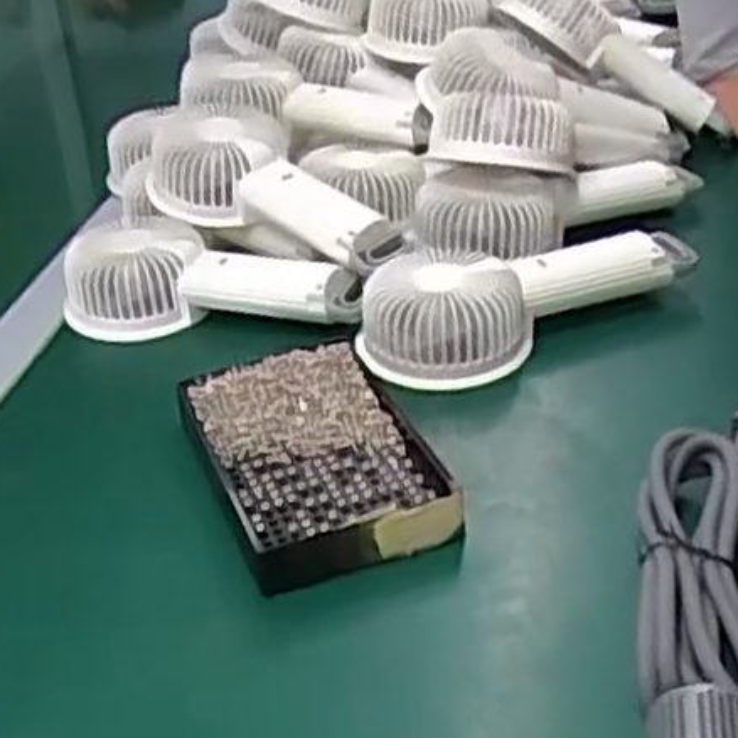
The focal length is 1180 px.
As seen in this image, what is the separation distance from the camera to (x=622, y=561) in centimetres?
50.8

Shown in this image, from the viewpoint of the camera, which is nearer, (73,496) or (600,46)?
(73,496)

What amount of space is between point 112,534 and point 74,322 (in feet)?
0.527

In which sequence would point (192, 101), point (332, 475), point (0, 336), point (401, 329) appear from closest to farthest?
1. point (332, 475)
2. point (401, 329)
3. point (0, 336)
4. point (192, 101)

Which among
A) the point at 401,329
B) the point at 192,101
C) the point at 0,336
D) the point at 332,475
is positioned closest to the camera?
the point at 332,475

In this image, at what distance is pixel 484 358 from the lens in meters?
0.585

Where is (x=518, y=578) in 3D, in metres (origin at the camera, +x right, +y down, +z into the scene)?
(0.062, 0.088, 0.496)

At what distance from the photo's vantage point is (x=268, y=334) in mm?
628

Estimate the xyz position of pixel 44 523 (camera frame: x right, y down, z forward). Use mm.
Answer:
(-148, 70, 529)

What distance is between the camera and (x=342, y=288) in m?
0.643

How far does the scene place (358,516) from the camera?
19.31 inches

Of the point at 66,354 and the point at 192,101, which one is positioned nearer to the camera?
the point at 66,354

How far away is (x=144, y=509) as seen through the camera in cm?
54.6

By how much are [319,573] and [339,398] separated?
10.0 centimetres

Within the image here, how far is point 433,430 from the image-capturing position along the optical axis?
56.3 cm

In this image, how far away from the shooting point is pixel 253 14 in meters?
0.874

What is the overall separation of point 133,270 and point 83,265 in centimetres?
3.1

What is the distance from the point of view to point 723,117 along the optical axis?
0.774m

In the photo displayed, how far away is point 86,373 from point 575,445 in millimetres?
262

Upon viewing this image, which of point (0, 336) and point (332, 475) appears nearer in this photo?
point (332, 475)

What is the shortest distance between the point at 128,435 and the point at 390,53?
34.3 centimetres

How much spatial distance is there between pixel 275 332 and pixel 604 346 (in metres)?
0.174

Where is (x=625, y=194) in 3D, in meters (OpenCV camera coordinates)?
(0.154, -0.105, 0.714)
